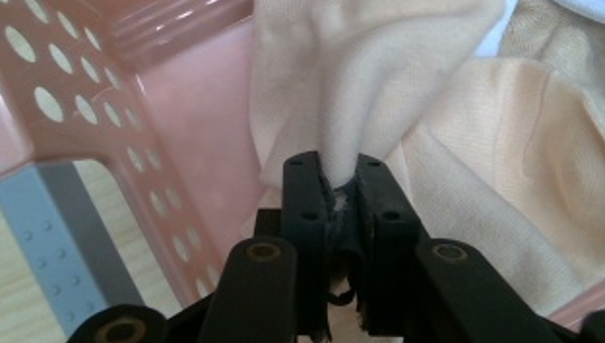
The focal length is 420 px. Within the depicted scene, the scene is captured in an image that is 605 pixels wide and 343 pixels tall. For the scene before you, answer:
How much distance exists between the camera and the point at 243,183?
0.164 metres

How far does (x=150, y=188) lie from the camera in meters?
0.128

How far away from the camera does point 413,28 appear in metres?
0.115

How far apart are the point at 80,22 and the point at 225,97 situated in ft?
0.180

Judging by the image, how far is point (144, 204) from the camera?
0.118m

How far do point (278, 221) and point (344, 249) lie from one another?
0.015 meters

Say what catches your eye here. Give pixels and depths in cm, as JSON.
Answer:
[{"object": "peach cloth", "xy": [367, 59], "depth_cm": 10.9}, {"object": "perforated wall", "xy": [78, 80], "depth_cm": 11.4}]

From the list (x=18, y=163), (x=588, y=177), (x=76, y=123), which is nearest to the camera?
(x=18, y=163)

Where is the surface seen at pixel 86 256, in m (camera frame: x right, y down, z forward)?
(-0.043, 0.017, 0.083)

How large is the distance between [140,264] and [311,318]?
10.5cm

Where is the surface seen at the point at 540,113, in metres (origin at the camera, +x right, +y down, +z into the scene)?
(0.077, -0.019, 0.136)

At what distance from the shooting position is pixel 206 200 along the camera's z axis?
16.3cm

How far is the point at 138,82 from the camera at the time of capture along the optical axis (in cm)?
16.0

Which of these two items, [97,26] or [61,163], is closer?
[61,163]

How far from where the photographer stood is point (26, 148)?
0.266 ft

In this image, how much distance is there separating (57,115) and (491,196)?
0.103 meters

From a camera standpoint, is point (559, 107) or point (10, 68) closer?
point (10, 68)

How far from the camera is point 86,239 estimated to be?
0.085 metres
